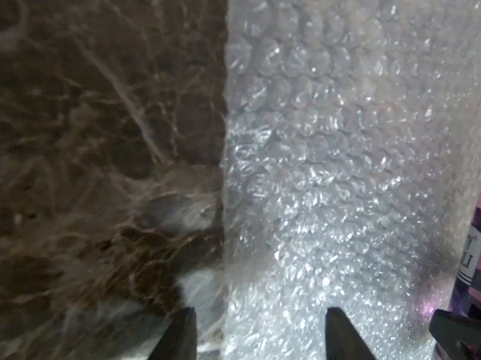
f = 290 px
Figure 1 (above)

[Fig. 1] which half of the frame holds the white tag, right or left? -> Right.
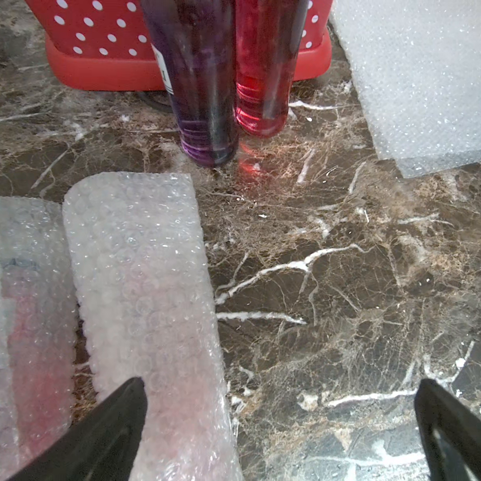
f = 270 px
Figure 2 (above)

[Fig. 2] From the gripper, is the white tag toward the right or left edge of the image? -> Left.
